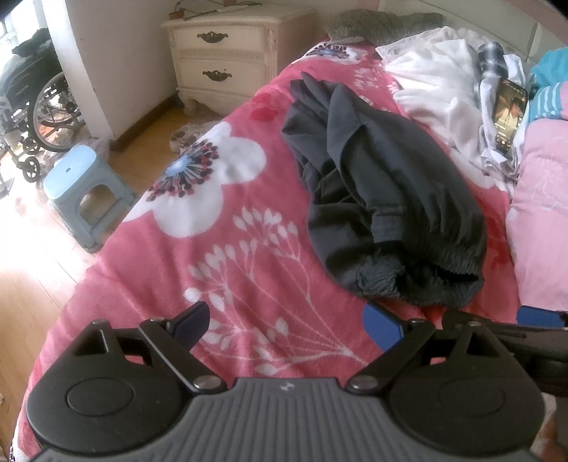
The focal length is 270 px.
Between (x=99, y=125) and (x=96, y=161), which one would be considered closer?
(x=96, y=161)

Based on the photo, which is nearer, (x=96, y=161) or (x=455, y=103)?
(x=455, y=103)

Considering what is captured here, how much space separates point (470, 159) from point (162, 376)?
0.541 m

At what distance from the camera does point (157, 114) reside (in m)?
1.208

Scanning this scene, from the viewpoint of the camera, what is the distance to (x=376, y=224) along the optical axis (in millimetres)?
262

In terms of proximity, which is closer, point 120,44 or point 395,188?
point 395,188

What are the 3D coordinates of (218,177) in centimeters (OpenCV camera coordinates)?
(-9.1, -8.7, 34.1)

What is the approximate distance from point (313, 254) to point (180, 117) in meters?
1.280

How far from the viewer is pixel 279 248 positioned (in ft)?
0.964

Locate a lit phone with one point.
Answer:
(509, 117)

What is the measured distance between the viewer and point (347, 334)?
25.0cm

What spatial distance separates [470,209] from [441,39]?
0.519 m

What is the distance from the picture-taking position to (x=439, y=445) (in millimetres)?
35

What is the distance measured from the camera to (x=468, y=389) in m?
0.049

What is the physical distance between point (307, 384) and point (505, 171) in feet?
1.714

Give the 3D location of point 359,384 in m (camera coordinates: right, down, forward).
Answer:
(0.019, 0.036, 0.059)

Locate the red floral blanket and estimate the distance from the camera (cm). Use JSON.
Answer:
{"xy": [248, 256], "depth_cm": 28.7}

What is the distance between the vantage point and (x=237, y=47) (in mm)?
797

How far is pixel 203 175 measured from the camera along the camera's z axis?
342 millimetres
